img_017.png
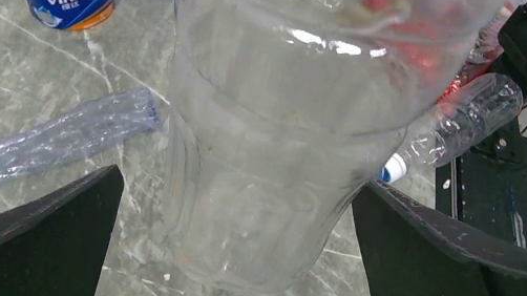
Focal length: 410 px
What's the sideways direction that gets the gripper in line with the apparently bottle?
left
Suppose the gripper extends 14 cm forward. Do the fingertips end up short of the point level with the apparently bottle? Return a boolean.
true
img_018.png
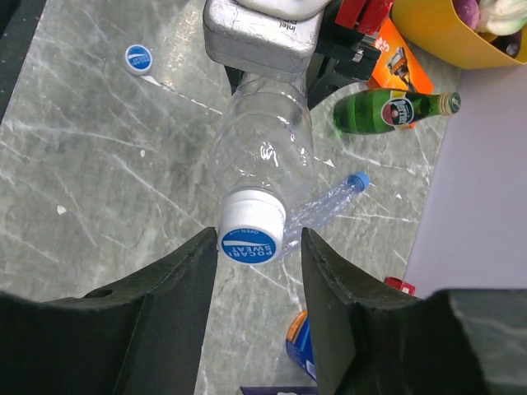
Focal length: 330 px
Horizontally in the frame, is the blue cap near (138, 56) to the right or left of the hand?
left
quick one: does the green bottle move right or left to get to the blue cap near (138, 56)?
left
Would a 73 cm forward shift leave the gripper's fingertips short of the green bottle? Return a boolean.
false
